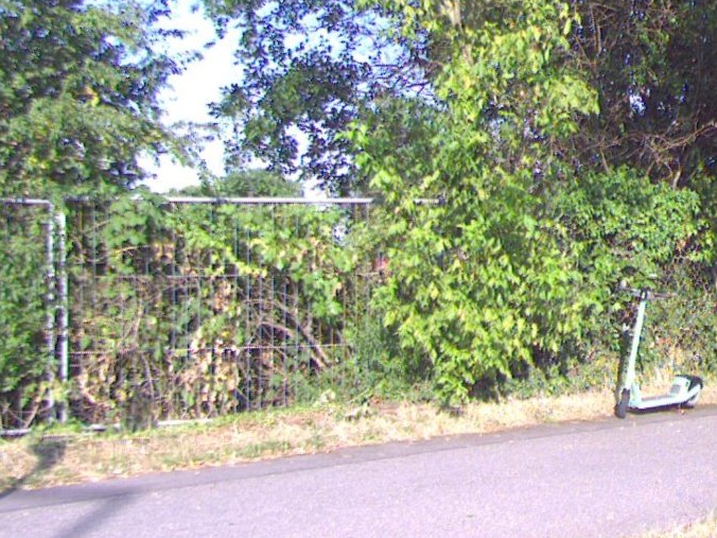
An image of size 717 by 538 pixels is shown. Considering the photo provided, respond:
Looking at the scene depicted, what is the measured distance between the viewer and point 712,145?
12.3 metres

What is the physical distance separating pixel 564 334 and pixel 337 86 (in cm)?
420

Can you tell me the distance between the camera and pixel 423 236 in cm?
847

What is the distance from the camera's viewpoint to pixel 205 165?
897 cm

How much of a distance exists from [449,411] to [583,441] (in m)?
1.30

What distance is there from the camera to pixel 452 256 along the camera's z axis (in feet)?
30.4

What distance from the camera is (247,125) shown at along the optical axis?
448 inches

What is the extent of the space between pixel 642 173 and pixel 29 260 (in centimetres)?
633

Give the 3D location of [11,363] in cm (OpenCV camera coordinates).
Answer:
(-261, 72, 897)

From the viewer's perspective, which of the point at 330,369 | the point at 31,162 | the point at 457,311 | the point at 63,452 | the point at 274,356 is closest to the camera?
the point at 63,452

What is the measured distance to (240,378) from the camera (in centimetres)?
947

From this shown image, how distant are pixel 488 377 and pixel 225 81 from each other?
504 cm

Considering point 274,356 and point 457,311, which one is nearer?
point 457,311

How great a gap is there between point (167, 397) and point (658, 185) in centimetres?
527

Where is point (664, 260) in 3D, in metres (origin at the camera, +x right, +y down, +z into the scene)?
(3.46, -0.10, 11.58)

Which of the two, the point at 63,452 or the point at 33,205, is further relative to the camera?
the point at 33,205

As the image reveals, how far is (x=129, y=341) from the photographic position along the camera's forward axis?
30.8 ft

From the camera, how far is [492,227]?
910cm

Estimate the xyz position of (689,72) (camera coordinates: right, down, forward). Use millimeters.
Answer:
(3500, -2019, 10788)

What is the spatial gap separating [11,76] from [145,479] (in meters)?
3.74

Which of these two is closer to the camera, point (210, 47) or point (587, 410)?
point (587, 410)

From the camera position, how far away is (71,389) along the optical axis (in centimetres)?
950

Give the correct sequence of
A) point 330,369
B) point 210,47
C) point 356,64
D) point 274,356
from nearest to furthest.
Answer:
point 330,369, point 274,356, point 210,47, point 356,64
